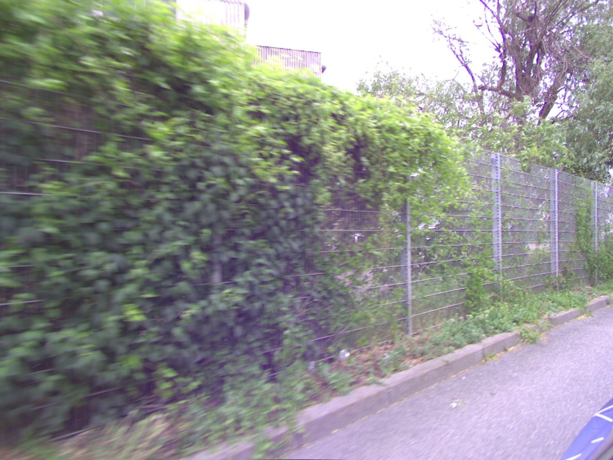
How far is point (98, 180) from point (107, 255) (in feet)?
1.45

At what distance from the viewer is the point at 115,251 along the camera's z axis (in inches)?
95.8

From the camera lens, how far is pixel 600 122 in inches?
465

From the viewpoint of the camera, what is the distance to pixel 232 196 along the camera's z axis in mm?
2967

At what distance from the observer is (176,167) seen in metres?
2.64

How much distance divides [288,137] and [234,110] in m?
0.78

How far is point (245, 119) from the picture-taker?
2668 mm

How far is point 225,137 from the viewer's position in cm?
274

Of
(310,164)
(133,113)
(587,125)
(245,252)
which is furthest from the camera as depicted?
(587,125)

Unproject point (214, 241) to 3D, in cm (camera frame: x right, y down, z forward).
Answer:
(-70, 8, 289)

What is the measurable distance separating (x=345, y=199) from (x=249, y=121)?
1.32m

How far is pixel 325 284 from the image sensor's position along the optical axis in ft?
48.6

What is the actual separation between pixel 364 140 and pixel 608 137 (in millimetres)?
11631

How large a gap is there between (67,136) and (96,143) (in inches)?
6.6

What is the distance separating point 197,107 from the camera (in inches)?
104

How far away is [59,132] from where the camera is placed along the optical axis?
2330mm

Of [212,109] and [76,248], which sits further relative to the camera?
[212,109]

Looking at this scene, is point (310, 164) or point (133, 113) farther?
point (310, 164)

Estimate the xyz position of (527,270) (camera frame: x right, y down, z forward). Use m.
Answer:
(4.26, 0.75, 7.40)

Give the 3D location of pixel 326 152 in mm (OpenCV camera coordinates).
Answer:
(180, -659, 3363)

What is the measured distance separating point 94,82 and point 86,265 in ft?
3.59

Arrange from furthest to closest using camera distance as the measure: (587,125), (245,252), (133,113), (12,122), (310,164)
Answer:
1. (587,125)
2. (310,164)
3. (245,252)
4. (133,113)
5. (12,122)
